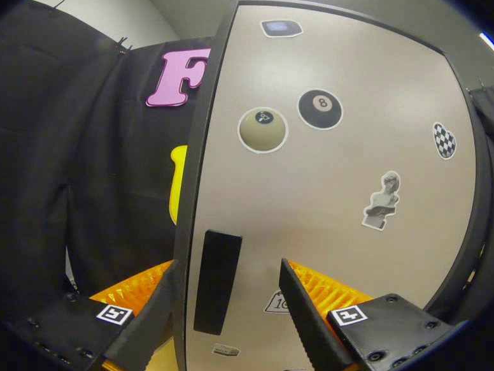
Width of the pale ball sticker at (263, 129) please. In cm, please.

Around 4.3 cm.

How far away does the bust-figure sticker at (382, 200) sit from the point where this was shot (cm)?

Around 15.8 cm.

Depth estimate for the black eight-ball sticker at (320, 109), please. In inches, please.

Around 6.8 in.

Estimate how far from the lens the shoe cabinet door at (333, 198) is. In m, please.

Around 0.167 m.

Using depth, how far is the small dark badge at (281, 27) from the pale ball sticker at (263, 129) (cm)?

Around 16.5 cm.

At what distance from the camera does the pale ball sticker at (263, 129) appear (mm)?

Around 180 mm.

